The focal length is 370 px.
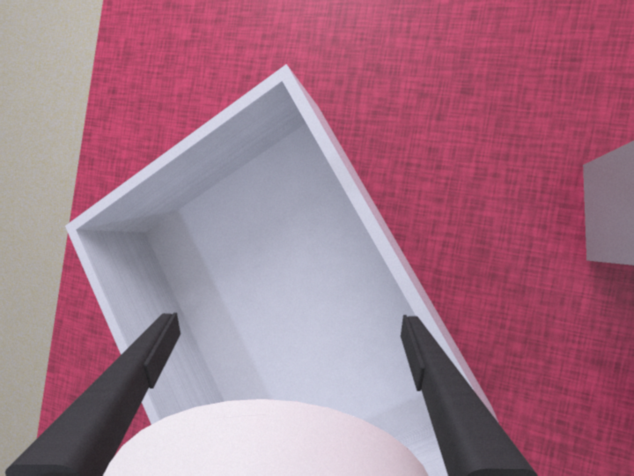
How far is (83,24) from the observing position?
55.13 inches

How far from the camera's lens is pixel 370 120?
28.6cm

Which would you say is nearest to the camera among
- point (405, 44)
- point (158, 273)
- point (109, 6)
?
point (405, 44)

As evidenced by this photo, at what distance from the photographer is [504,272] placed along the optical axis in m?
0.26

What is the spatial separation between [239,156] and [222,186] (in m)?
0.04

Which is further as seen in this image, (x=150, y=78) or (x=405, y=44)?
(x=150, y=78)

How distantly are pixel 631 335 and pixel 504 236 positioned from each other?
0.319 ft

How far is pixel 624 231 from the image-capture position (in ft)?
0.65

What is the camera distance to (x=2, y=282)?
1491mm

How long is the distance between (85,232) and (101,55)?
0.19 meters

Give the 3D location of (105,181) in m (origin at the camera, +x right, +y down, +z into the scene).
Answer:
(-0.200, -0.054, 0.352)

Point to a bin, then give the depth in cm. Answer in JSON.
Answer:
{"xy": [265, 271], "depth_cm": 30.4}

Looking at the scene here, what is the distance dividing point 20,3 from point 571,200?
2045 mm

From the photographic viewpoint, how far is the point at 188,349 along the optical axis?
30.6 centimetres

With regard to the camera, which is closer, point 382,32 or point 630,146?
point 630,146

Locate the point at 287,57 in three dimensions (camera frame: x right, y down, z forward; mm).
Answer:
(-24, -147, 305)

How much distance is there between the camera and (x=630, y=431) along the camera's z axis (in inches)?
9.38

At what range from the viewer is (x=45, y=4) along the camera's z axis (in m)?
1.45
